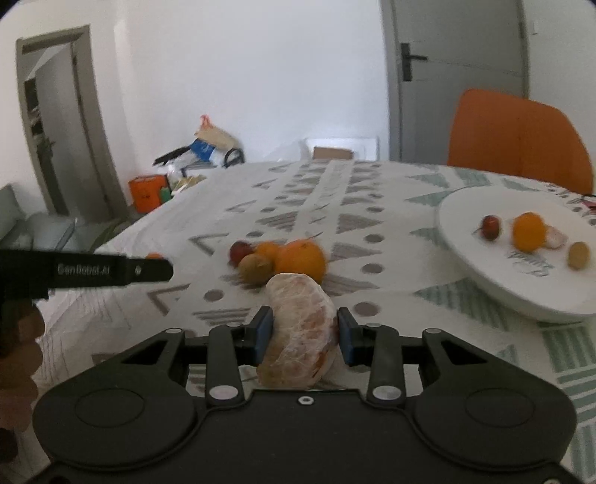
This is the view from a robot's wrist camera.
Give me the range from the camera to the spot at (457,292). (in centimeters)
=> Approx. 19.4 cm.
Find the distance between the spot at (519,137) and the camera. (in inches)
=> Approx. 21.8 in.
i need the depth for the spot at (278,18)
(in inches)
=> Approx. 51.0 in.
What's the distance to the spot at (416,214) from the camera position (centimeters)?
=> Approx. 30.1 cm.
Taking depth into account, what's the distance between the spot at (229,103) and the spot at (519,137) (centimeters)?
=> Approx. 175.8 cm.
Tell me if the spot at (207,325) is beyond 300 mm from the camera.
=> No.
